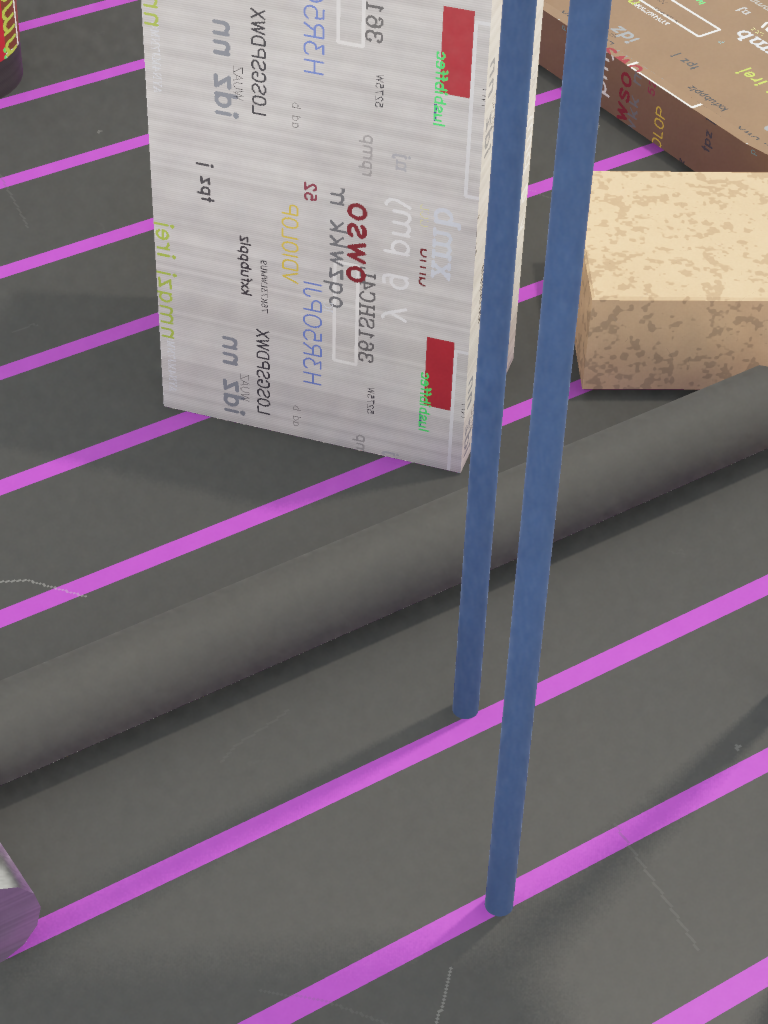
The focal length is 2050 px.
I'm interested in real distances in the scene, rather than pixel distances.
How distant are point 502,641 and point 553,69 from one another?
0.316 metres

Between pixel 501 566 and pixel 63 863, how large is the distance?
6.27 inches

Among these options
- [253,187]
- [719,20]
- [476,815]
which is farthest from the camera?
[719,20]

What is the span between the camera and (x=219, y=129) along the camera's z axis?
0.572m

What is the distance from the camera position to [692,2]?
84.8cm

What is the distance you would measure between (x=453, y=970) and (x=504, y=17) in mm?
221

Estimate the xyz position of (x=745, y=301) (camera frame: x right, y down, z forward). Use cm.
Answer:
(11.1, -6.5, 63.2)

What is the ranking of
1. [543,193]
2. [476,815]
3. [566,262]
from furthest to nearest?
[543,193], [476,815], [566,262]

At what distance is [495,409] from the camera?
47.9cm

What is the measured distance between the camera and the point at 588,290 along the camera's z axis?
2.095 ft

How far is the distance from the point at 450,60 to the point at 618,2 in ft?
1.096

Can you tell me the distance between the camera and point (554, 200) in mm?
367

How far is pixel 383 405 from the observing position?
61.7 centimetres

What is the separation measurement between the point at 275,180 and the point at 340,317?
4.7 centimetres

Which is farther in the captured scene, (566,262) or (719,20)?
(719,20)

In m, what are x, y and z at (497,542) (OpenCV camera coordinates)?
(0.032, 0.009, 0.575)

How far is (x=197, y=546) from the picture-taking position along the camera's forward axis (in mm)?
597

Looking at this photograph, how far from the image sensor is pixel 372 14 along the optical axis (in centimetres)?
53.4

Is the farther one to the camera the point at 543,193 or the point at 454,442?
the point at 543,193

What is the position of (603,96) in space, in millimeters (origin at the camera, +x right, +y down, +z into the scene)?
(84, -159, 784)

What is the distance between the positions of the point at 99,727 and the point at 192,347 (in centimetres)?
14.7

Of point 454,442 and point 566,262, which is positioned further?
point 454,442

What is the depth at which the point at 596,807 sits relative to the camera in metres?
0.526
